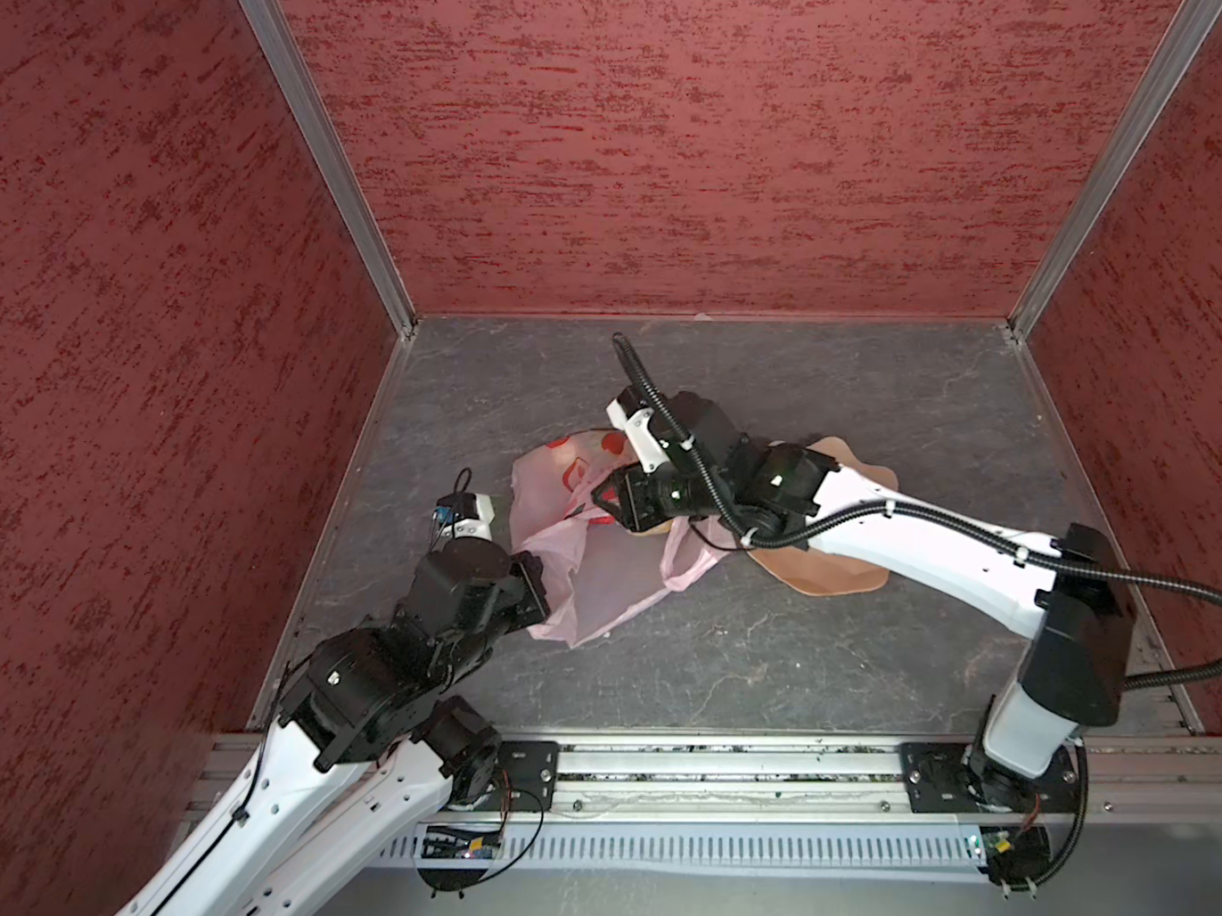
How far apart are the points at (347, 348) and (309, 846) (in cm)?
72.9
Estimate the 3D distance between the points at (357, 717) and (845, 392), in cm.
87.6
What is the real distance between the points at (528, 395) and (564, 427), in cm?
10.0
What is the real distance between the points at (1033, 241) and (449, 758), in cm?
116.2
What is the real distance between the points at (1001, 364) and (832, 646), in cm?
64.4
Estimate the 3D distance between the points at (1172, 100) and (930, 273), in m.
0.415
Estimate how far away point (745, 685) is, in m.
0.827
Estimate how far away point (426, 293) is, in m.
1.232
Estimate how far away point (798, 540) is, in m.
0.519
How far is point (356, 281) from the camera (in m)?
1.123
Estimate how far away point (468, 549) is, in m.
0.536
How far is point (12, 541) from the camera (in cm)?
54.0
